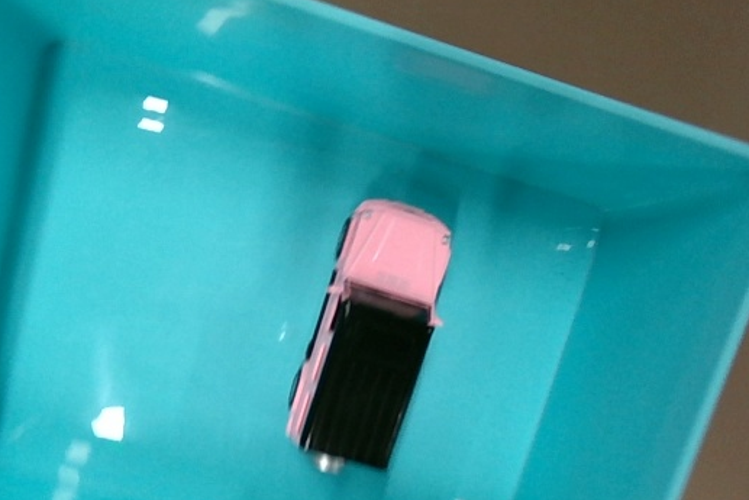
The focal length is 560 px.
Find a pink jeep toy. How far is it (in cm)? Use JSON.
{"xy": [370, 341], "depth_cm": 24.5}
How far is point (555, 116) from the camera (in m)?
0.201
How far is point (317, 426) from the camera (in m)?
0.251
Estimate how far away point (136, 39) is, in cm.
24.0
